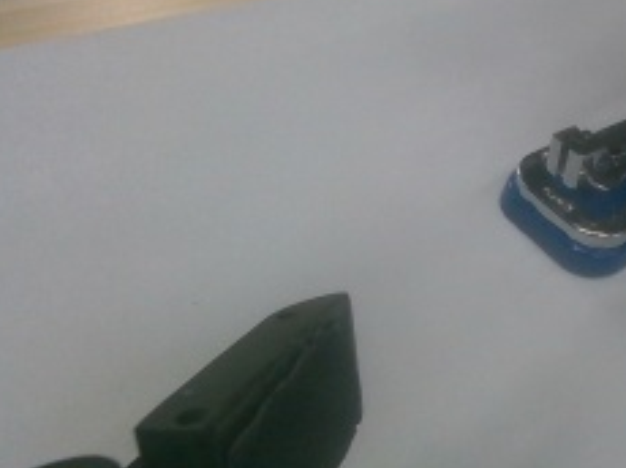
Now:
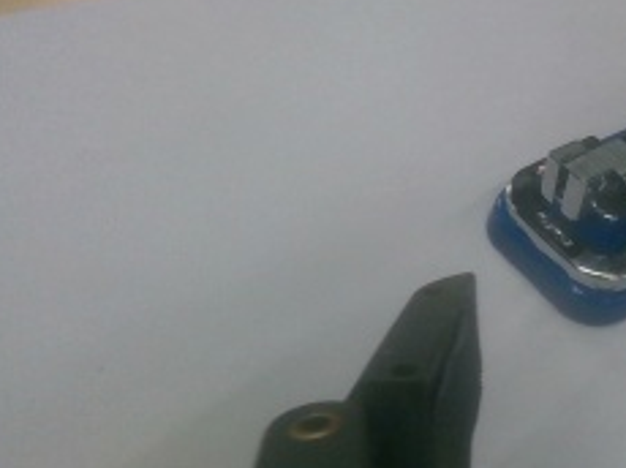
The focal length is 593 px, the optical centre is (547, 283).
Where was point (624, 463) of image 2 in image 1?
[616, 379]
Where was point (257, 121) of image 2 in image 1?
[304, 118]
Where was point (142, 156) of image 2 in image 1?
[211, 145]
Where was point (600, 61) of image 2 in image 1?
[591, 74]
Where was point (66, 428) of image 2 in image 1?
[169, 346]
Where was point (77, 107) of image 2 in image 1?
[154, 106]
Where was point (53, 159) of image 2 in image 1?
[138, 146]
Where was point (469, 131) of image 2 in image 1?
[482, 129]
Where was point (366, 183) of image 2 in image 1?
[398, 168]
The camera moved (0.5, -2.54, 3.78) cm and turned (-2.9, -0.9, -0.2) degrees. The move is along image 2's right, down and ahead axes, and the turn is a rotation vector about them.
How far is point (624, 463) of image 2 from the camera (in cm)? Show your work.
In image 1: (616, 379)
Lens distortion: small
With the camera's turn undone = (616, 379) rotated by (2.9, 0.9, 0.2) degrees = (625, 349)
Disparity in y = 349 - 463 = -114 px
Pixels from centre = 349 - 283 = 66 px
Depth = (focal length * move down - pixels from centre * move ahead) / disparity = (593 * (-2.54) - 66 * 3.78) / (-114) = (-1506.22 - 249.48) / (-114) = -1755.7 / (-114) = 15.4 cm
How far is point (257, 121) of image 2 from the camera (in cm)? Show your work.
In image 1: (304, 118)
Lens distortion: small
With the camera's turn undone = (304, 118) rotated by (2.9, 0.9, 0.2) degrees = (312, 85)
Disparity in x = 312 - 257 = 55 px
Pixels from centre = 312 - 547 = -235 px
Depth = (focal length * move right - pixels from centre * move ahead) / disparity = (593 * 0.5 - (-235) * 3.78) / 55 = (296.5 - (-888.3)) / 55 = 1184.8 / 55 = 21.5 cm
